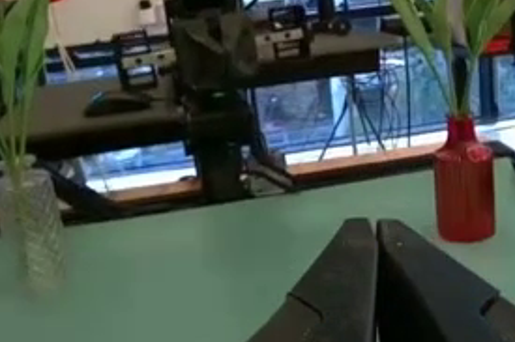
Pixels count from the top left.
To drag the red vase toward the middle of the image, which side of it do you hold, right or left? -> left
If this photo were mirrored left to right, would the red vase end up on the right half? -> no
